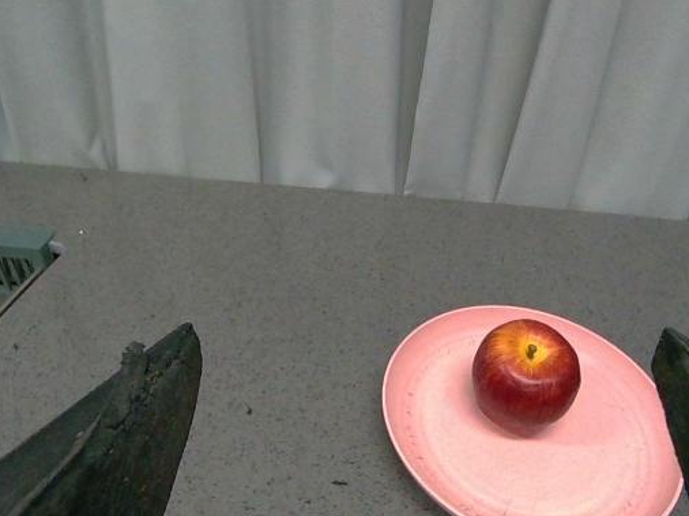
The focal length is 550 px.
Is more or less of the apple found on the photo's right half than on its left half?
More.
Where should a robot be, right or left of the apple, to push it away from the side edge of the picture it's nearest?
Right.
